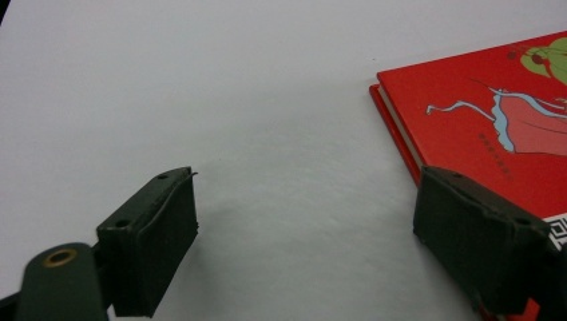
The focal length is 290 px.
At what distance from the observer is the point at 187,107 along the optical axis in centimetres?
13.4

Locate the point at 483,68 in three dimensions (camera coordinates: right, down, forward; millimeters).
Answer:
(82, -38, 118)

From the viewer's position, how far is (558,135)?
4.01 inches

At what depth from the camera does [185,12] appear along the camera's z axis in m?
0.167

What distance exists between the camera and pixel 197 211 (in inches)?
4.29

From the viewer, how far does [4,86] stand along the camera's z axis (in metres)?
0.149

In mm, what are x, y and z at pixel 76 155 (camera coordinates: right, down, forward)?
(-90, -2, 125)

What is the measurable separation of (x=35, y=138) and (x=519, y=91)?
0.678ft

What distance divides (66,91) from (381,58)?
0.158 m

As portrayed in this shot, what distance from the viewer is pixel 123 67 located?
15.0cm

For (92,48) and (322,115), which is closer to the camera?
(322,115)

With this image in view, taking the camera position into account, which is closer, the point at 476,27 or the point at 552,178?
the point at 552,178

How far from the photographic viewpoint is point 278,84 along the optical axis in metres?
0.137

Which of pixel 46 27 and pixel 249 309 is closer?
pixel 249 309

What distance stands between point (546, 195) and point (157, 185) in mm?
119

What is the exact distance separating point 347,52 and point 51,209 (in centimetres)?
14.6

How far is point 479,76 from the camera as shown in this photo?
117mm
